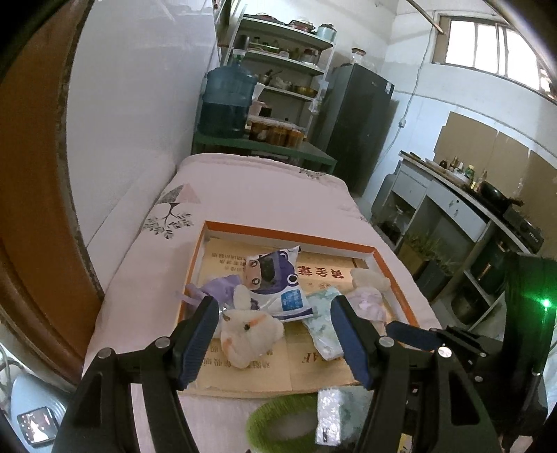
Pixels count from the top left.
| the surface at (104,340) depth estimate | 14.8 cm. |
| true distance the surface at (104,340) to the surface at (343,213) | 55.3 cm. |
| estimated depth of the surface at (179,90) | 41.0 cm. |
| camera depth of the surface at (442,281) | 98.9 cm. |
